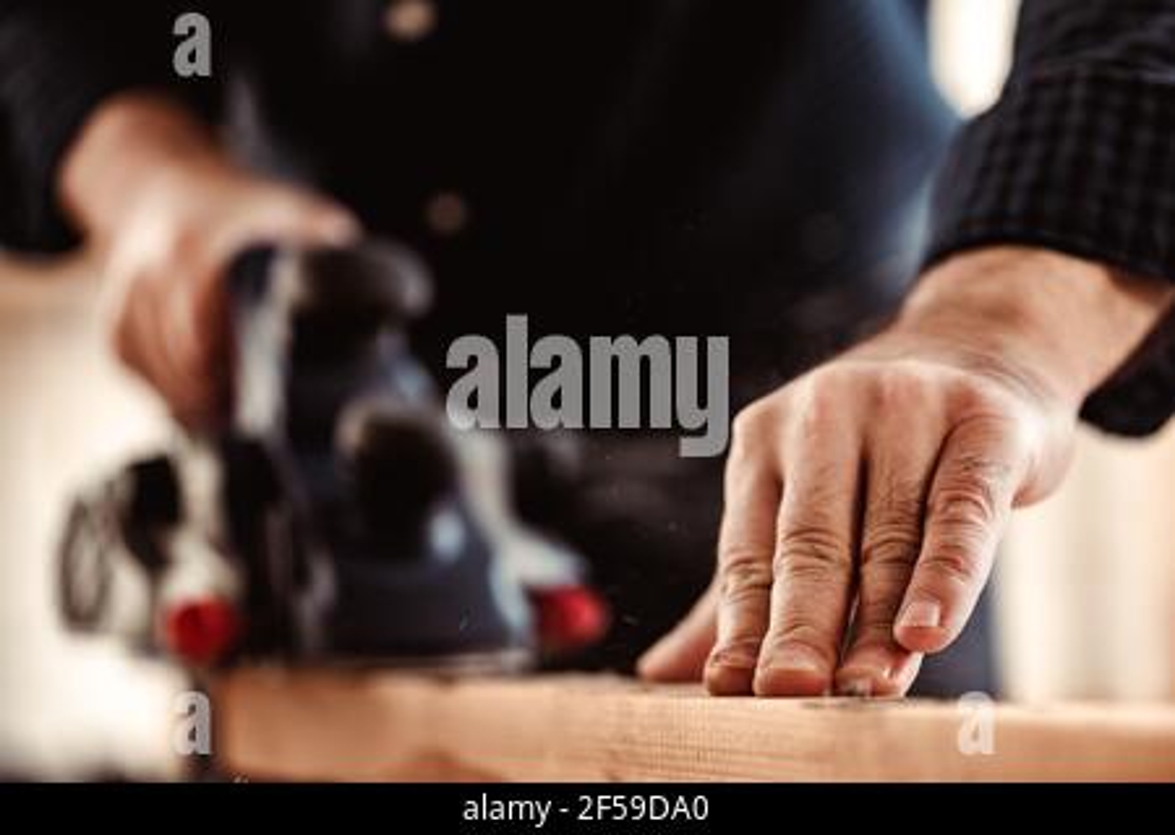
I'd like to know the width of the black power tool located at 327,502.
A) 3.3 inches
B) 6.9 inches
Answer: B)
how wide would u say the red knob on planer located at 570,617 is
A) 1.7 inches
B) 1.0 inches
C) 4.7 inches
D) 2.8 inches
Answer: B)
